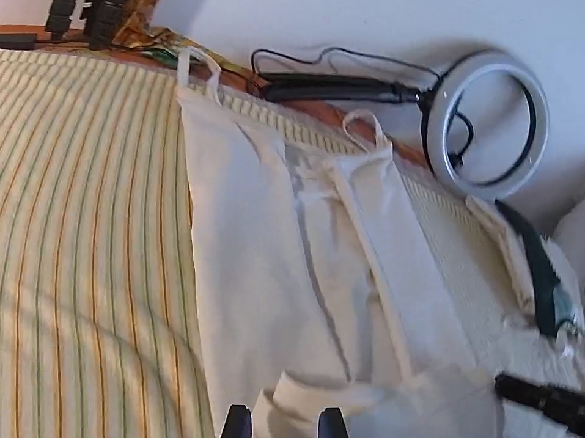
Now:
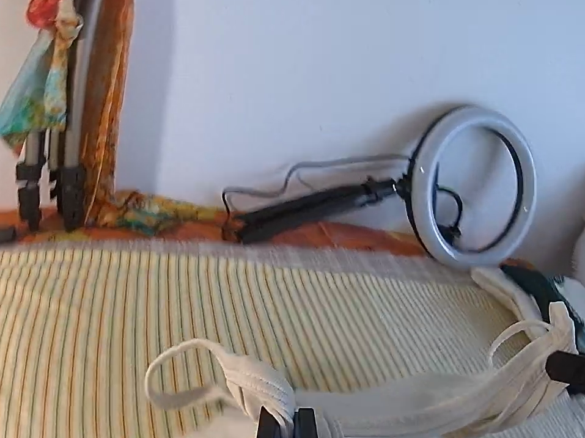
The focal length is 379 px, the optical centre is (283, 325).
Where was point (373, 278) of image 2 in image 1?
hidden
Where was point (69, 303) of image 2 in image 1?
[86, 101]
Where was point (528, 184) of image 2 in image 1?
[537, 143]
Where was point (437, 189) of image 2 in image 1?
[455, 113]
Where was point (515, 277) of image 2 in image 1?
[507, 215]
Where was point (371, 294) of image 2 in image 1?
hidden
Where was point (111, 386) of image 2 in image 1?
[120, 175]
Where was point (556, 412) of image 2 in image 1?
[525, 347]
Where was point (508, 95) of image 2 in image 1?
[544, 60]
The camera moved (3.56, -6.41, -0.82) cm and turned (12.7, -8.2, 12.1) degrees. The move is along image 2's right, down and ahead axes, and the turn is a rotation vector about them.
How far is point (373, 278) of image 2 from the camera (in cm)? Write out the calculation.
Match in image 1: hidden, so can't triangulate
Estimated depth ≈ 41.2 cm
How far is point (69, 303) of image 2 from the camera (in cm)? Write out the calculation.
Match in image 1: (86, 101)
Lens distortion: too large to triangulate
Estimated depth ≈ 26.8 cm
